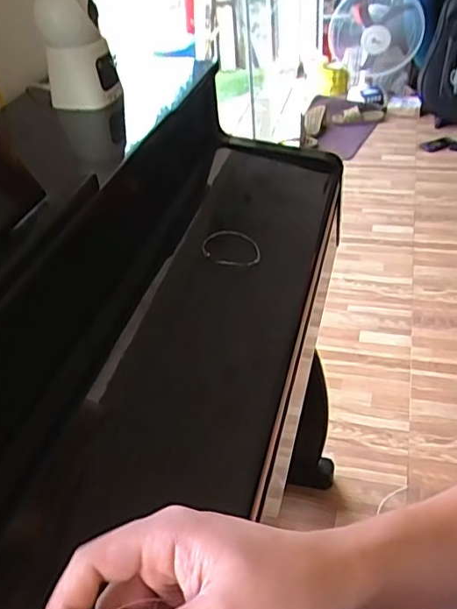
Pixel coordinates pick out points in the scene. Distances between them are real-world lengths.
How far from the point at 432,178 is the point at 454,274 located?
467 mm

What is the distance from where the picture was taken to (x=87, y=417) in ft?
4.13

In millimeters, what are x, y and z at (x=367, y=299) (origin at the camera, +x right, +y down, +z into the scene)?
(403, -15, 1646)

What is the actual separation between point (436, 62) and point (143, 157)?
1.60 m

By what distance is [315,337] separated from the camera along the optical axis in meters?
1.56

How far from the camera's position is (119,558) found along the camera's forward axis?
23.5 cm

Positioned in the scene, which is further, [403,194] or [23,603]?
[403,194]

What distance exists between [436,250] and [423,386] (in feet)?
1.73

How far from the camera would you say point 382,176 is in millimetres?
1977

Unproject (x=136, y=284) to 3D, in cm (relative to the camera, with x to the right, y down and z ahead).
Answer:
(-17.8, -3.9, 109.6)

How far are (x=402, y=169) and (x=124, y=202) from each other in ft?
4.49

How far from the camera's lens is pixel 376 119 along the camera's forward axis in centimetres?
223.4

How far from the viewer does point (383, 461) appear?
1.26 m

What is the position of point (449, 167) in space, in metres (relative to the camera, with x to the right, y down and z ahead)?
(0.785, -0.485, 2.041)

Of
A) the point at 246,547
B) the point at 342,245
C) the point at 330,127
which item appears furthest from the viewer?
the point at 330,127

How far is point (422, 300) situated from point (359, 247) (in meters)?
0.28

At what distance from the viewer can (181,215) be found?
92.7 cm

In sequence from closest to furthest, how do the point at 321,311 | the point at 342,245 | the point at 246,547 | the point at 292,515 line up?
1. the point at 246,547
2. the point at 292,515
3. the point at 321,311
4. the point at 342,245

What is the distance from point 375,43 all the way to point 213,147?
4.847ft

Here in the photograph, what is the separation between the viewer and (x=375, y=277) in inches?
66.85

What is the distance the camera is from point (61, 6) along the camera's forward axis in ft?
2.05

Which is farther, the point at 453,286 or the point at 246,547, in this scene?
the point at 453,286
